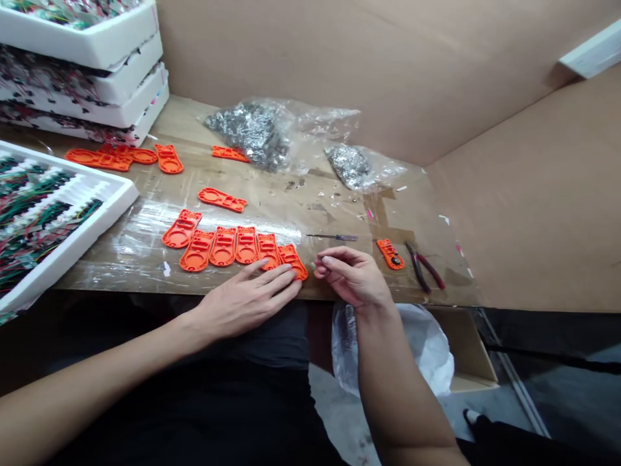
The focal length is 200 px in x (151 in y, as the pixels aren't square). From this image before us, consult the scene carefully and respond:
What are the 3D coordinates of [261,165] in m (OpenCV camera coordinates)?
(-0.111, -0.201, 0.445)

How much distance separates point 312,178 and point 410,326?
2.407 ft

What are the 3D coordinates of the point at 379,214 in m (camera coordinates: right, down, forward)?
(0.170, -0.062, 0.563)

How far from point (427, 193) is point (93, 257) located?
2.767ft

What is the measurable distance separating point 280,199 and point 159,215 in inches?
9.36

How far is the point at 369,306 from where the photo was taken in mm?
328

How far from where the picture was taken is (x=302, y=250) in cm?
40.3

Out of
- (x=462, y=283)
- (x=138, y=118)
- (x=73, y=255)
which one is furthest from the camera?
(x=462, y=283)

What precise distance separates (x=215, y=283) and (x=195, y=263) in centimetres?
5.2

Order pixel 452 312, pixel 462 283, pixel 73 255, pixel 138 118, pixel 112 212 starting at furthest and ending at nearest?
pixel 452 312 > pixel 462 283 > pixel 138 118 > pixel 112 212 > pixel 73 255

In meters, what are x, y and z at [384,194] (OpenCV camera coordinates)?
(0.199, -0.141, 0.615)

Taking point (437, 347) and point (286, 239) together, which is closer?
point (286, 239)

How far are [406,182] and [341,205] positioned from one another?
317 mm

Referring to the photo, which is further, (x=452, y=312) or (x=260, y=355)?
(x=452, y=312)

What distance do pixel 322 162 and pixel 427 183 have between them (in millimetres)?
397

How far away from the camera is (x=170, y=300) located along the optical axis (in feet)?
1.87

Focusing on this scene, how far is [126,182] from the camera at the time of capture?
27.0 cm

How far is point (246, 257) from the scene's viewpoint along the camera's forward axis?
0.34 metres

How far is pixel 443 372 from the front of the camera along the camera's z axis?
0.58 metres

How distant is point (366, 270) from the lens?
1.066 feet

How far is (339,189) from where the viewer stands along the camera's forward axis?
54.1 centimetres

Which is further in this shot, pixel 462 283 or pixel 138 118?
pixel 462 283

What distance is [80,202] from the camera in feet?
0.78
